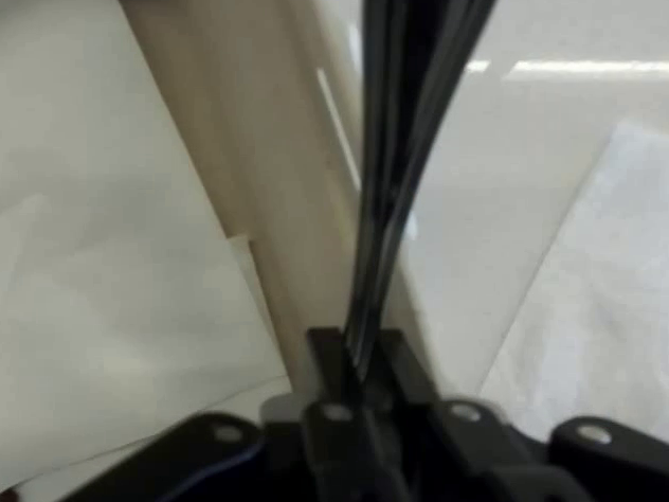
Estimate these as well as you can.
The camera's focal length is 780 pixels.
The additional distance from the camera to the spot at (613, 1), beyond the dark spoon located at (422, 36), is 93 mm.
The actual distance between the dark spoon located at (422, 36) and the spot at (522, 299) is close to 128 mm.
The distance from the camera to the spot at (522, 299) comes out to 234 mm.
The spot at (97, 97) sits 188 mm from the camera.
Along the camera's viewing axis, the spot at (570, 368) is 244 mm out.
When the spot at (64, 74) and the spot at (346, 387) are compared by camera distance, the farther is the spot at (64, 74).
